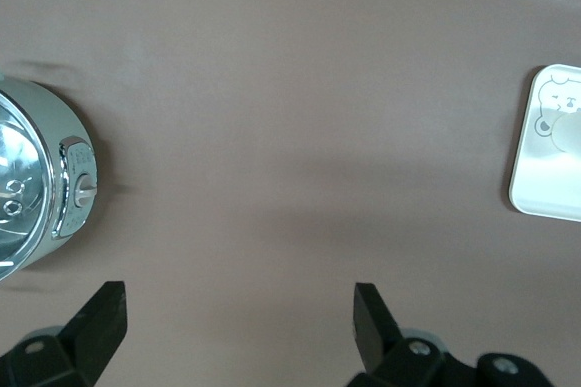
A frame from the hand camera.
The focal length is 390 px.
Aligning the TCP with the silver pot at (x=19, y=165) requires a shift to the left.
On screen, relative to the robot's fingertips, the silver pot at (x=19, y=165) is higher.
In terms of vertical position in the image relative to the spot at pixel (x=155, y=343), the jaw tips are further up.
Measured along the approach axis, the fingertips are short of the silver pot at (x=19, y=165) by 0.329 meters.
